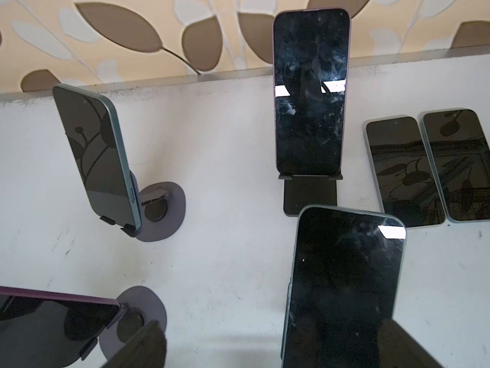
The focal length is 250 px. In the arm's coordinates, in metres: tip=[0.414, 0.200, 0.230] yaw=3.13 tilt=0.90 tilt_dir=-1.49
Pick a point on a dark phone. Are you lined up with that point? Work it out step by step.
Dark phone: pixel (409, 197)
Spot straight below the gripper: (286, 322)
Error right in the image ≈ 0.154 m
Error up in the image ≈ 0.130 m
Image right, in the arm's axes = (cos(yaw), sin(yaw)) = (cos(3.13), sin(3.13)) = (-1.000, 0.012)
Image up, in the arm's axes = (-sin(yaw), cos(yaw)) = (-0.012, -1.000)
Move = error right × image right + error up × image up = 0.154 × (-1.000, 0.012) + 0.130 × (-0.012, -1.000) = (-0.156, -0.128) m
New position = tip + move = (0.414, 0.200) + (-0.156, -0.128) = (0.258, 0.072) m
Length of the move = √((-0.156)² + (-0.128)²) = 0.202 m
Lined up (within 0.02 m)? 0.202 ≥ 0.02, so no
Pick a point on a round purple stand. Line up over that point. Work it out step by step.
Round purple stand: pixel (141, 305)
Spot straight below the gripper: (286, 322)
Error right in the image ≈ -0.190 m
Error up in the image ≈ 0.016 m
Image right, in the arm's axes = (cos(yaw), sin(yaw)) = (cos(3.13), sin(3.13)) = (-1.000, 0.012)
Image up, in the arm's axes = (-sin(yaw), cos(yaw)) = (-0.012, -1.000)
Move = error right × image right + error up × image up = -0.190 × (-1.000, 0.012) + 0.016 × (-0.012, -1.000) = (0.190, -0.018) m
New position = tip + move = (0.414, 0.200) + (0.190, -0.018) = (0.604, 0.182) m
Length of the move = √(0.190² + (-0.018)²) = 0.191 m
Already lined up (within 0.02 m)? 0.191 ≥ 0.02, so no
